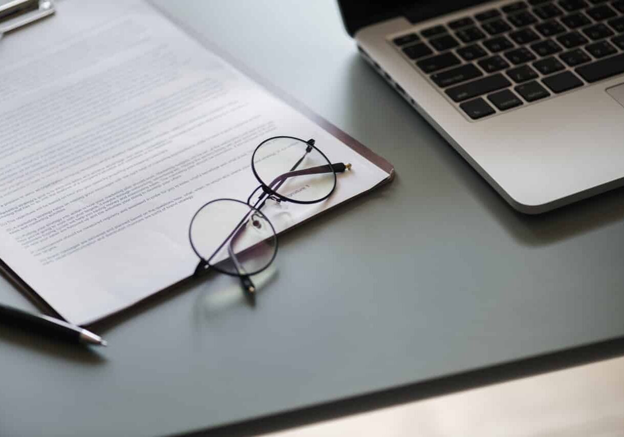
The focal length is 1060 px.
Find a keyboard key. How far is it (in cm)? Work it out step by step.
Pixel: (478, 87)
Edge pixels: (448, 95), (507, 80)
Span in pixels = √((507 − 448)² + (95 − 80)²) = 61 px
Real span ≈ 3.8 cm
Depth = focal length × real span ÷ span in pixels = 1060 × 3.8 ÷ 61 = 66.0 cm
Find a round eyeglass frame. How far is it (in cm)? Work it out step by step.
Pixel: (279, 195)
Edge pixels: (251, 157), (335, 189)
Span in pixels = √((335 − 251)² + (189 − 157)²) = 90 px
Real span ≈ 5.2 cm
Depth = focal length × real span ÷ span in pixels = 1060 × 5.2 ÷ 90 = 61.2 cm
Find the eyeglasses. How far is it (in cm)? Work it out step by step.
Pixel: (245, 221)
Edge pixels: (198, 274), (316, 147)
Span in pixels = √((316 − 198)² + (274 − 147)²) = 173 px
Real span ≈ 9.8 cm
Depth = focal length × real span ÷ span in pixels = 1060 × 9.8 ÷ 173 = 60.0 cm
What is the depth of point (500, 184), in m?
0.61
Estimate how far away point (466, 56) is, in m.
0.68
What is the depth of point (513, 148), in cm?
62.4
